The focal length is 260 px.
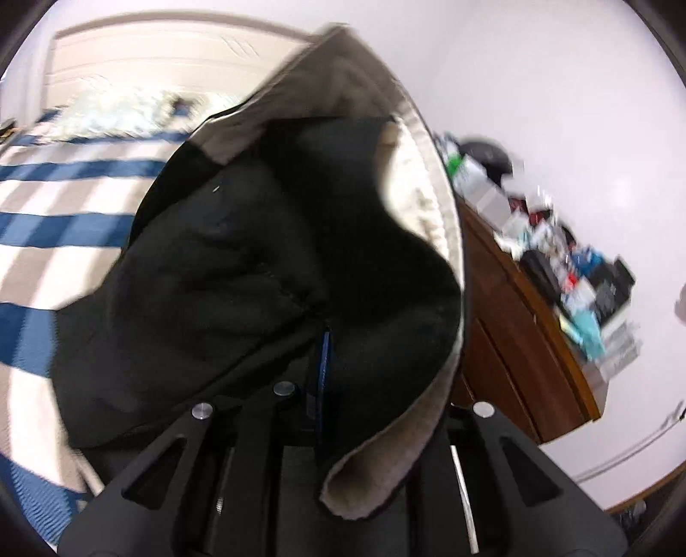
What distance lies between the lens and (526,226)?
29.72 inches

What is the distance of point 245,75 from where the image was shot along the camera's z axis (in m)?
1.00

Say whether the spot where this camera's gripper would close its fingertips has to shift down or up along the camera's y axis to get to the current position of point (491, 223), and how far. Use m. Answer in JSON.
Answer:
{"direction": "up", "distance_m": 0.214}

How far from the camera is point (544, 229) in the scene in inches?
27.60

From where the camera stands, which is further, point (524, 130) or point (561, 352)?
point (524, 130)

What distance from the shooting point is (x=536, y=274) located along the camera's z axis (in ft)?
1.94

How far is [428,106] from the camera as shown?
4.454 ft

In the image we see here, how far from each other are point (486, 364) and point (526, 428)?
25.6 cm

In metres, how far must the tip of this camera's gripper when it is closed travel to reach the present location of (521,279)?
0.70

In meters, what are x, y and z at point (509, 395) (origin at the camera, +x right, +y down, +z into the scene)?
(0.501, 0.354, 0.607)

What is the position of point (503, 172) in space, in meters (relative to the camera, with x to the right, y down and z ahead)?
(0.627, -0.400, 0.823)

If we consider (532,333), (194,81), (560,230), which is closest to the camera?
(532,333)

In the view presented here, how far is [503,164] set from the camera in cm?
79.9

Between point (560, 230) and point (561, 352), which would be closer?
point (561, 352)

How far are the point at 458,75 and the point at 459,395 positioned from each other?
1.66m

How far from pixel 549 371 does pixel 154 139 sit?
155.9cm

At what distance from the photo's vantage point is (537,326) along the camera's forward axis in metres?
0.56

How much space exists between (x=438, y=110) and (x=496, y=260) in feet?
3.76

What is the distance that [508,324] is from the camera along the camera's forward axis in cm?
64.2

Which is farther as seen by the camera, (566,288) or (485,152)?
(485,152)

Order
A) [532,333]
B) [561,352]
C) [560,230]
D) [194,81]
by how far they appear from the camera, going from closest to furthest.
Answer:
1. [561,352]
2. [532,333]
3. [560,230]
4. [194,81]

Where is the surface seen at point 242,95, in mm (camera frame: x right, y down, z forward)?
(-516, -956, 1083)

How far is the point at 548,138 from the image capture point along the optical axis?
74.8 centimetres

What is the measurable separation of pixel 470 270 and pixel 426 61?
1433mm

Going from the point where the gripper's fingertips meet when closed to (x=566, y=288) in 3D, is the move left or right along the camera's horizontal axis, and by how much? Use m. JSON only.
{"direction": "right", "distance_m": 0.655}

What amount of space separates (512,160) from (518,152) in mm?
88

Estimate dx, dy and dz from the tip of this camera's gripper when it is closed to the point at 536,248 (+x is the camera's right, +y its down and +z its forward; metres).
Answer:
(0.595, -0.121, 0.510)
